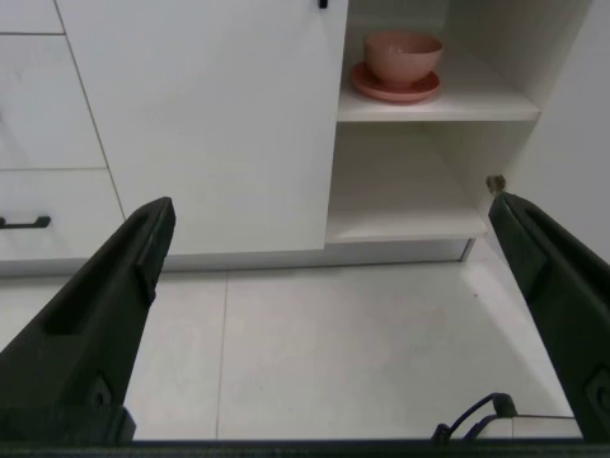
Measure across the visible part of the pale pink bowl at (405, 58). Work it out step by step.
Physical size ≈ 12.8 cm
Opposite edges: (365, 58), (439, 58)
Apparent size = 439 - 365 = 74 px
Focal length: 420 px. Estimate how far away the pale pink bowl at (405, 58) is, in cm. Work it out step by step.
Distance = focal length * physical size / apparent size = 420 * 12.8 / 74 = 72.6 cm
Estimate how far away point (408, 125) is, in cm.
116.0
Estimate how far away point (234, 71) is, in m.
0.61
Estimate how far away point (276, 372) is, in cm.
78.3
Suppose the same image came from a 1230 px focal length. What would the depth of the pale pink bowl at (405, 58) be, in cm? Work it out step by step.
Distance = focal length * physical size / apparent size = 1230 * 12.8 / 74 = 212.8 cm
